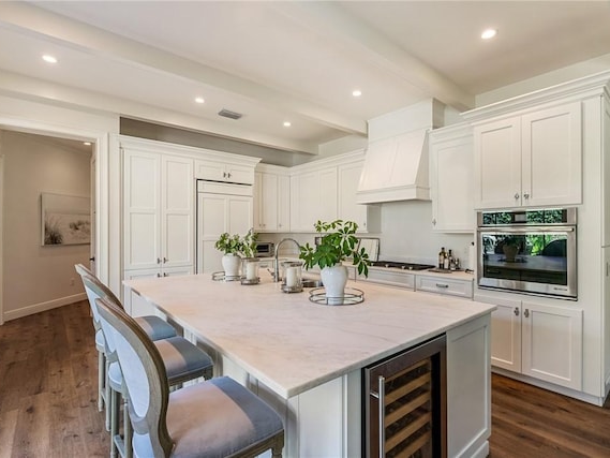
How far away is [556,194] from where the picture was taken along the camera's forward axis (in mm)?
2466

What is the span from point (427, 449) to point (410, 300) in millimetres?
728

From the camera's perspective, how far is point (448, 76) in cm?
318

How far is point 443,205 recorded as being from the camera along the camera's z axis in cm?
350

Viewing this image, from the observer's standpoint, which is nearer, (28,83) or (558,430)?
(558,430)

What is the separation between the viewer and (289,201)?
5520mm

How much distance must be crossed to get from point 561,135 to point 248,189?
12.2ft

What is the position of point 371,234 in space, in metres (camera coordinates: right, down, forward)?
(0.95, 0.08, 4.57)

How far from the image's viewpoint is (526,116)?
264 centimetres

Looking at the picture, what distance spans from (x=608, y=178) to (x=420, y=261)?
6.45 feet

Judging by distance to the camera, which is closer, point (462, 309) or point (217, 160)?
point (462, 309)

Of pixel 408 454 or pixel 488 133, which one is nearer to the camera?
pixel 408 454

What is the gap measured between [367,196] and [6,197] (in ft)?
17.4

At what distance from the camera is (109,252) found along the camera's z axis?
369 centimetres

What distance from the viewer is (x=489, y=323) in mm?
1778

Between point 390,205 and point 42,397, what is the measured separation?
13.3 feet

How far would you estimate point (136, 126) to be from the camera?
436cm

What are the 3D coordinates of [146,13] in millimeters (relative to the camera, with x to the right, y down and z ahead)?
(-1087, -1479, 2236)

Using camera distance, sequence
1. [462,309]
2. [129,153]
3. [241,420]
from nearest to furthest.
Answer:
[241,420], [462,309], [129,153]

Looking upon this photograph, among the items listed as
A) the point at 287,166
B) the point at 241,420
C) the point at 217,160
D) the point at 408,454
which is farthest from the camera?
the point at 287,166

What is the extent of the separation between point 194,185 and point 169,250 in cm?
92

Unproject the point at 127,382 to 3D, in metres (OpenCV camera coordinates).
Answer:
(-0.61, 0.53, 1.13)

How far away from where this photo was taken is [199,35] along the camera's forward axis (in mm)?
2489
